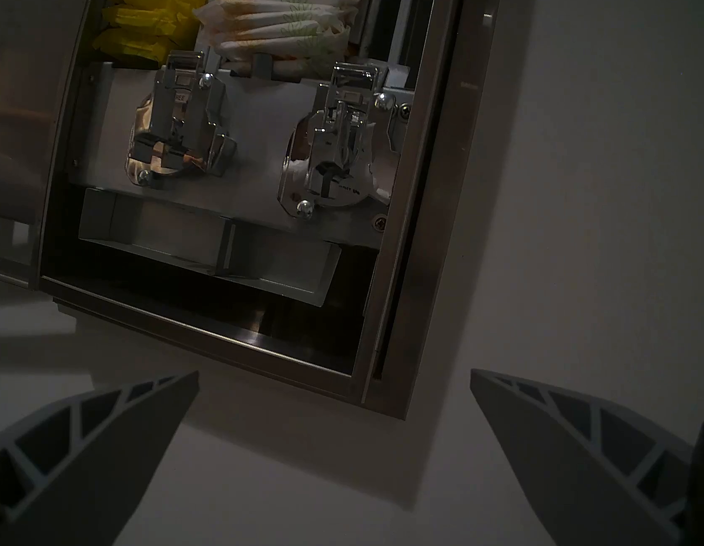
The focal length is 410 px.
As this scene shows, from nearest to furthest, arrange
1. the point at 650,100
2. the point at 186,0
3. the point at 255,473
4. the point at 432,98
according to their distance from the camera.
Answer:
the point at 432,98 → the point at 650,100 → the point at 186,0 → the point at 255,473

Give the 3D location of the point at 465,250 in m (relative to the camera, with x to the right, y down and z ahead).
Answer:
(0.079, -0.015, 0.284)

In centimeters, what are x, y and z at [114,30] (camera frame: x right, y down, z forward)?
(-19.6, -20.0, 29.8)

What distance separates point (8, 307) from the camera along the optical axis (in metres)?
0.382

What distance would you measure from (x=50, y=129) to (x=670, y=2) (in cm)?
49.6

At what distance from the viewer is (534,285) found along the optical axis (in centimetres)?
27.6

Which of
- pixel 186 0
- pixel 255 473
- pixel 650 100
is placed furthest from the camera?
pixel 255 473

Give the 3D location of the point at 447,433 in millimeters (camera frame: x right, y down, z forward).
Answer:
(70, 118, 294)

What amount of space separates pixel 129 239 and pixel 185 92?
0.391 ft

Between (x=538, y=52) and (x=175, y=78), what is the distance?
0.832 feet

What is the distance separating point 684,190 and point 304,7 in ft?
0.915

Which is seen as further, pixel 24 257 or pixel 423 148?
pixel 24 257

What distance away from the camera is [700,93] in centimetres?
24.2

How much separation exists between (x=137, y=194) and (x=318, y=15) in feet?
0.595

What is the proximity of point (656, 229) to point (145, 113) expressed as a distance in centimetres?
36.5

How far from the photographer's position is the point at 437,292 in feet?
0.930

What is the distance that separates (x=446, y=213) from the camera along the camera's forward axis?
0.904 ft

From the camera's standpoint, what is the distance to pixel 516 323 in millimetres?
280

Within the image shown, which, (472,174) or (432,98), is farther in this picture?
(472,174)

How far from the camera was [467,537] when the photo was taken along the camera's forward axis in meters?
0.295

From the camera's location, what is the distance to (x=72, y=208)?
1.008ft

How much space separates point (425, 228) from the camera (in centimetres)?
27.2

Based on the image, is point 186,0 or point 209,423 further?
point 209,423
